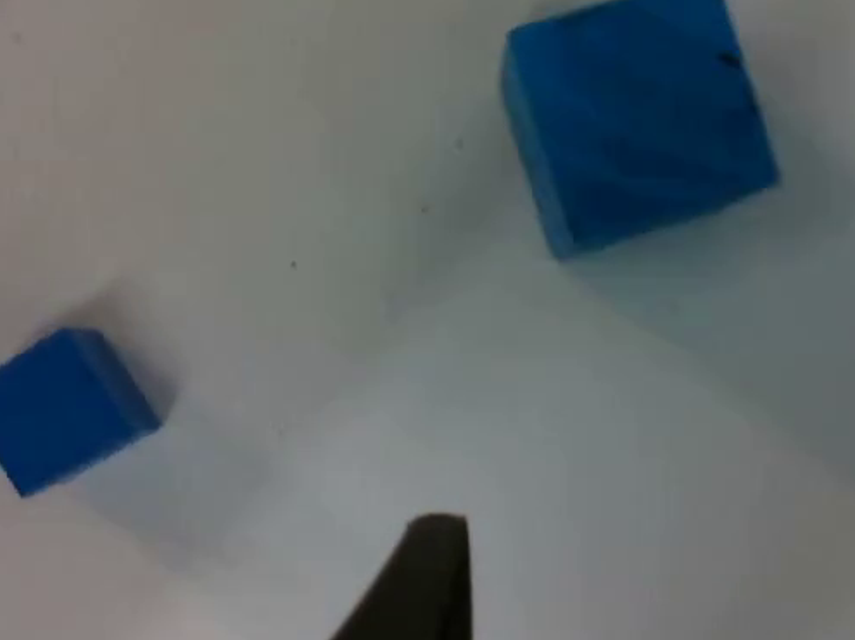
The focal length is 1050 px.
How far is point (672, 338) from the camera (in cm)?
28.0
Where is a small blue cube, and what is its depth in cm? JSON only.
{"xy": [61, 409], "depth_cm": 24.1}
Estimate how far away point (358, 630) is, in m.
0.088
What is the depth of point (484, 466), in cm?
27.4
